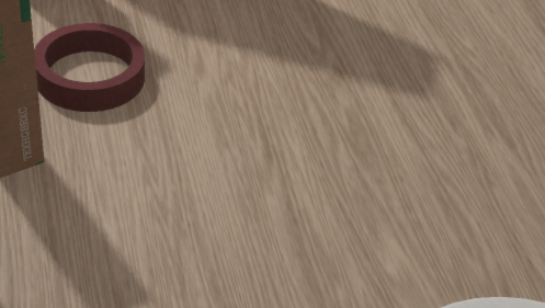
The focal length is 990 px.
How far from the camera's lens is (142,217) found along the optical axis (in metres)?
0.756

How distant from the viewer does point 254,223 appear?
2.503 ft

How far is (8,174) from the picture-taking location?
775mm

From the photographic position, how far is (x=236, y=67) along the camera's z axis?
35.76 inches

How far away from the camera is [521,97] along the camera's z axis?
0.913 metres

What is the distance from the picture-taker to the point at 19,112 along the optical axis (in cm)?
74.4

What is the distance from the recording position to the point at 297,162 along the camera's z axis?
2.687 ft

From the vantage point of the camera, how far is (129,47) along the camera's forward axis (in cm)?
87.8
